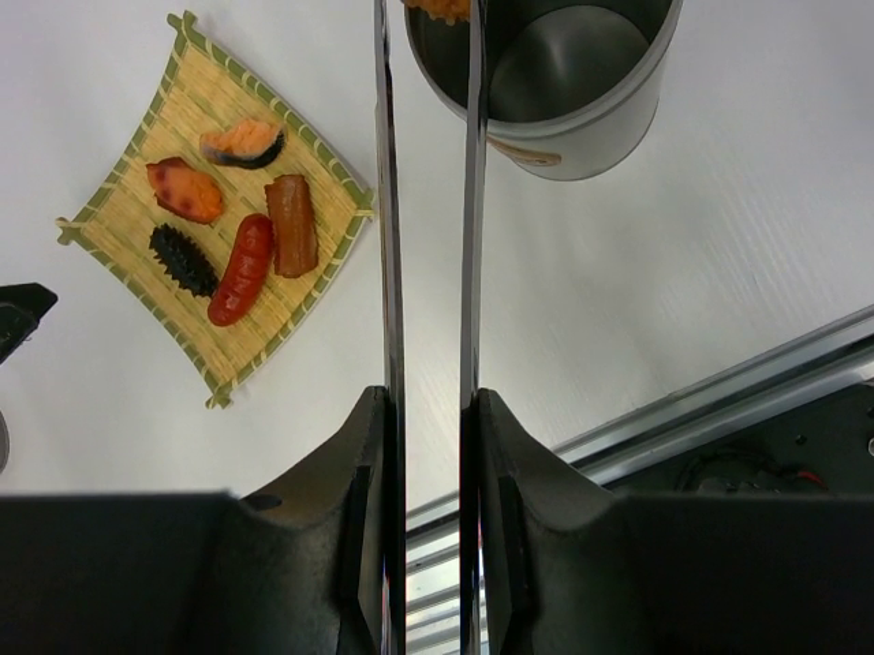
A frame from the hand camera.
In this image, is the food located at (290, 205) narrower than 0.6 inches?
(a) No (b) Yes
(a) No
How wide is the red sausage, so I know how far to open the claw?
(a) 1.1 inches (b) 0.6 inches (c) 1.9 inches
(a) 1.1 inches
